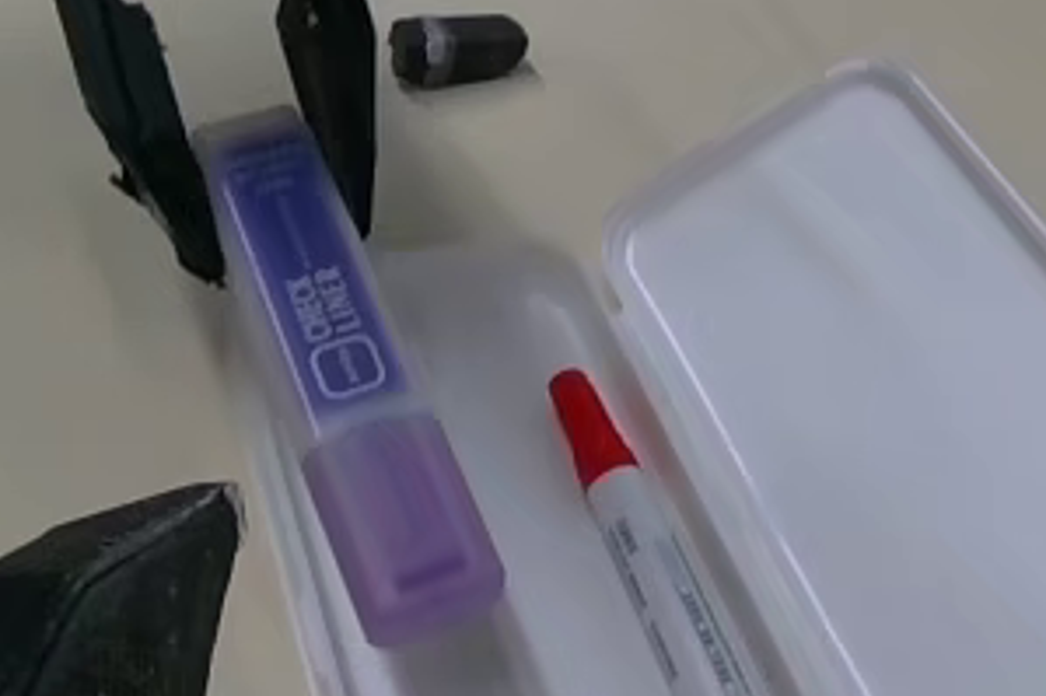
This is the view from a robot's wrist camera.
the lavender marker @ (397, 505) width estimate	2.7 cm.
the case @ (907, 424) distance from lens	29.5 cm.
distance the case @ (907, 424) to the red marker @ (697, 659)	6.8 cm.
